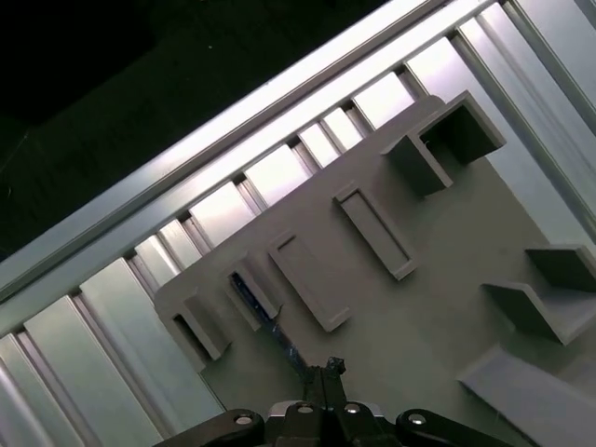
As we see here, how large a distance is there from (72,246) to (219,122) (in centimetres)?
11.6

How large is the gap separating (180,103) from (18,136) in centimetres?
47.1

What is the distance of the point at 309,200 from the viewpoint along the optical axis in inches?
8.43

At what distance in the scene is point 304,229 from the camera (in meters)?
0.213

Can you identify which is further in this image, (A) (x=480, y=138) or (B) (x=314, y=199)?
(B) (x=314, y=199)

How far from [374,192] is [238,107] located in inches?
3.76

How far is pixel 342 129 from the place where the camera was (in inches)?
8.79

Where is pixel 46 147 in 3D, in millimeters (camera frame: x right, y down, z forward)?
(-707, -229, 1029)

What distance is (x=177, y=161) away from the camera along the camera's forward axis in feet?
0.723

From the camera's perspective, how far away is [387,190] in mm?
215

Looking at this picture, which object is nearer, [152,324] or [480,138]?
[480,138]

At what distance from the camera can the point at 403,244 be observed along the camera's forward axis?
0.201 metres

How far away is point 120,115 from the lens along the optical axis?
3.393 ft

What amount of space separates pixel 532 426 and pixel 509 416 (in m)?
0.013

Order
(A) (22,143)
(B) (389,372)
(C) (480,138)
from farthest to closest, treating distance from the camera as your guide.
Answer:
(A) (22,143), (B) (389,372), (C) (480,138)

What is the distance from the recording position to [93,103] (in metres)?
1.039

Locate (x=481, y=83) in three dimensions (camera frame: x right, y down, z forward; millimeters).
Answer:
(114, -90, 226)

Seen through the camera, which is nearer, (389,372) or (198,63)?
(389,372)

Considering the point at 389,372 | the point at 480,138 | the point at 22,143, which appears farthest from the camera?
the point at 22,143

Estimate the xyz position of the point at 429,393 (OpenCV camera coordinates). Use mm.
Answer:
(77, 95, 211)

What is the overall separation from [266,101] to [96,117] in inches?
39.74

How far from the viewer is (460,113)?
0.608ft

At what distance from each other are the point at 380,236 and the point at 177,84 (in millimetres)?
1007
